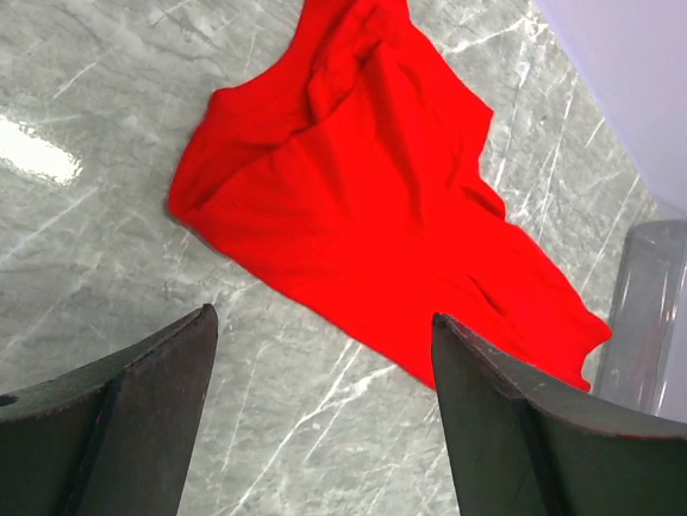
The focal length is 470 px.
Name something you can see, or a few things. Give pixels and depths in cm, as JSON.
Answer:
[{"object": "bin", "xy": [670, 323], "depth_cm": 65.2}, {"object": "t-shirt", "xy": [367, 205], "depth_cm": 37.4}]

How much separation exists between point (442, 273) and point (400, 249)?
6.1 centimetres

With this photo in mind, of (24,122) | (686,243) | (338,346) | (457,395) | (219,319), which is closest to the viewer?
(457,395)

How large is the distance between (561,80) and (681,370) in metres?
0.605

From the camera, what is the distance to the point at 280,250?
337 millimetres

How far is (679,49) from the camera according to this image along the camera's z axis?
49.0 cm

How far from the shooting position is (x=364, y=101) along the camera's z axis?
0.353m

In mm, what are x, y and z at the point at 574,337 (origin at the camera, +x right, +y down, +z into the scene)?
(317, 110, 635)

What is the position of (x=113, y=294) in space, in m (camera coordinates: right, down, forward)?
(-0.139, 0.022, 0.280)

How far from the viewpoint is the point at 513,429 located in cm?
7.8

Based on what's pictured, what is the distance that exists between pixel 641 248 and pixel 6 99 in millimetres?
776

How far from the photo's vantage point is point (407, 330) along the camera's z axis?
0.424 metres

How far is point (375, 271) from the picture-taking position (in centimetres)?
39.1

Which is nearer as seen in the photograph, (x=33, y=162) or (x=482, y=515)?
(x=482, y=515)

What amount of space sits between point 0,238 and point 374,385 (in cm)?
30.2

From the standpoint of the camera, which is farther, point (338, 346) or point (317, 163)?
point (338, 346)

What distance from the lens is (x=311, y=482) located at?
388 millimetres

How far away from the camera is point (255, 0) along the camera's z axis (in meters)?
0.314
